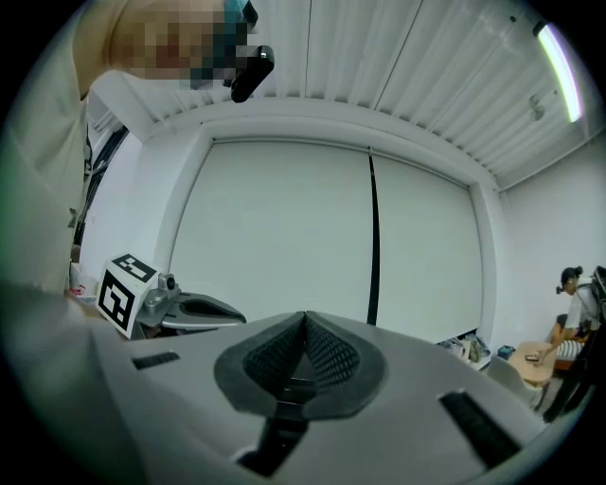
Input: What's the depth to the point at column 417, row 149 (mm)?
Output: Approximately 1207 mm.
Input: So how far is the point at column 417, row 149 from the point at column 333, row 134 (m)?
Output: Approximately 0.970 m.
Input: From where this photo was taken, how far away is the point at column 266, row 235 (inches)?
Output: Approximately 43.4 in.
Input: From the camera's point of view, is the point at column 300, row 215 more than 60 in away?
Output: No.
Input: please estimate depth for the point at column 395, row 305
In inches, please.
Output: Approximately 40.6 in.
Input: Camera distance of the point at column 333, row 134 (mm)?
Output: Approximately 1263 mm.
